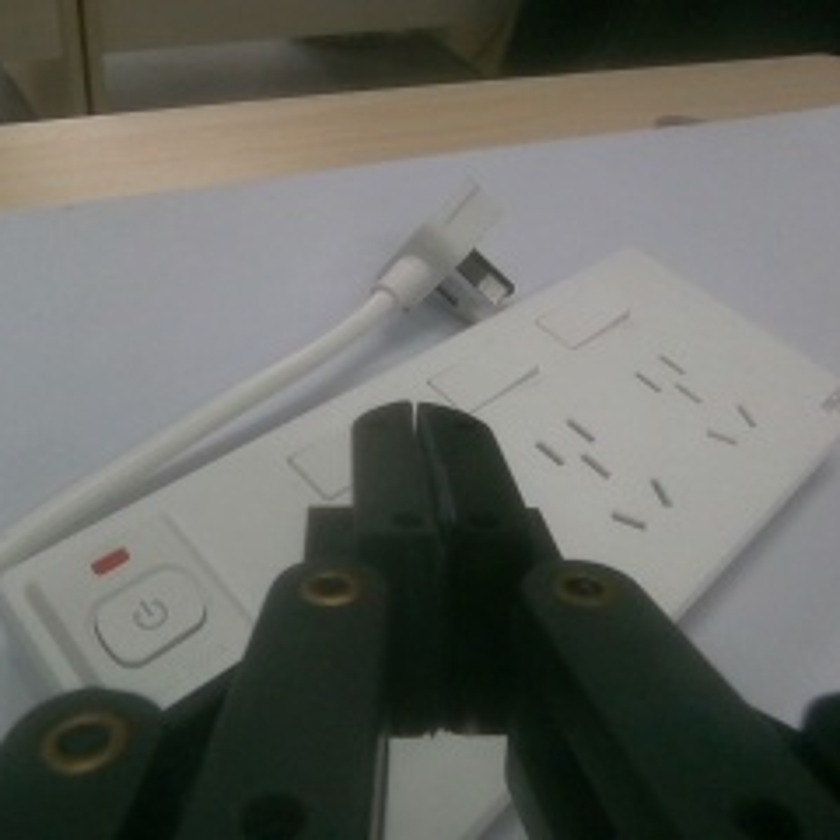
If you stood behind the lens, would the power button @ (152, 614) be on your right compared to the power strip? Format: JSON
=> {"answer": "no"}
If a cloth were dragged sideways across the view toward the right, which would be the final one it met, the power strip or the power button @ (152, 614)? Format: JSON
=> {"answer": "the power strip"}
